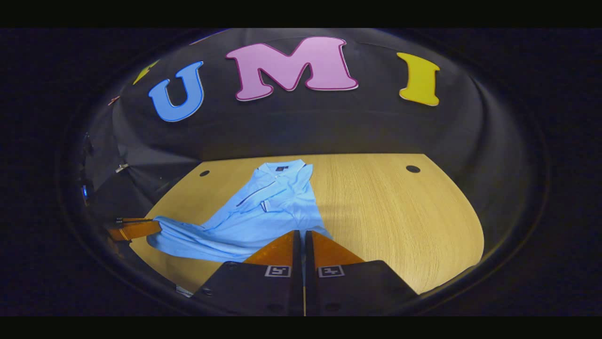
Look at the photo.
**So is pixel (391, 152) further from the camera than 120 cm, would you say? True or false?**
False

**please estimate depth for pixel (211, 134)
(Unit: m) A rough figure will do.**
Roughly 0.53 m.

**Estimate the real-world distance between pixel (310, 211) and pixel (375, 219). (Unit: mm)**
About 165 mm, straight-line.

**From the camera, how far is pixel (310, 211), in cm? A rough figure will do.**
The camera is 34 cm from pixel (310, 211).

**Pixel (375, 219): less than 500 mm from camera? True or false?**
True

